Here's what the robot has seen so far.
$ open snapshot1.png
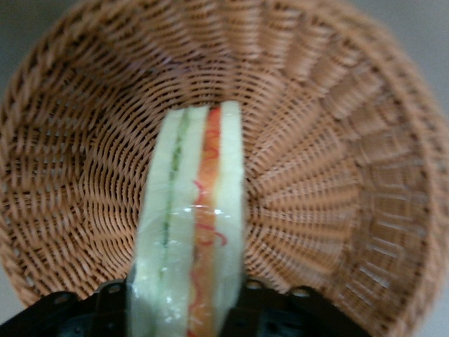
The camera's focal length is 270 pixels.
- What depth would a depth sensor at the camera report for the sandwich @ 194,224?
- 5.0 inches
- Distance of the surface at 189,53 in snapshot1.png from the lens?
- 7.2 inches
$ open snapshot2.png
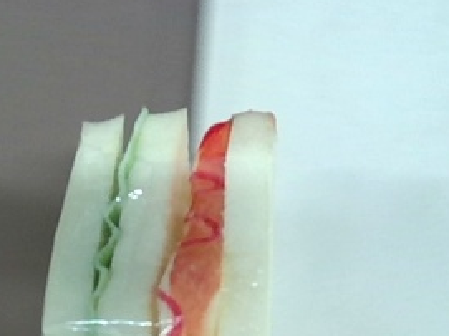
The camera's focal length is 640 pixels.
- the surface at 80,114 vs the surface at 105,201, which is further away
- The surface at 80,114
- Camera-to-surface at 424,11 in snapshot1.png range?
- 7.1 inches
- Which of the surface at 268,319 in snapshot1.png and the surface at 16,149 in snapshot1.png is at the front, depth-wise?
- The surface at 268,319 in snapshot1.png
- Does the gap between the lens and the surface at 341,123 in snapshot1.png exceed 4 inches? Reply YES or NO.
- YES
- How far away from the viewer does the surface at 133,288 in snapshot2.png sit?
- 4.5 inches
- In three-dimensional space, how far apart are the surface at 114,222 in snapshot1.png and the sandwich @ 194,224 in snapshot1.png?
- 4.6 inches
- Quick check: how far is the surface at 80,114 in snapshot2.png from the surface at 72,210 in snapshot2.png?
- 6.0 inches
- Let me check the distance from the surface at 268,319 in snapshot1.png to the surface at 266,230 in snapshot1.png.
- 4.5 inches
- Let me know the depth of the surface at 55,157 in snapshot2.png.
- 10.8 inches
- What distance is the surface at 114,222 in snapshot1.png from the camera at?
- 8.5 inches
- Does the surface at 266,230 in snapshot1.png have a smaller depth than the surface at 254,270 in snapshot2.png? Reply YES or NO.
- NO
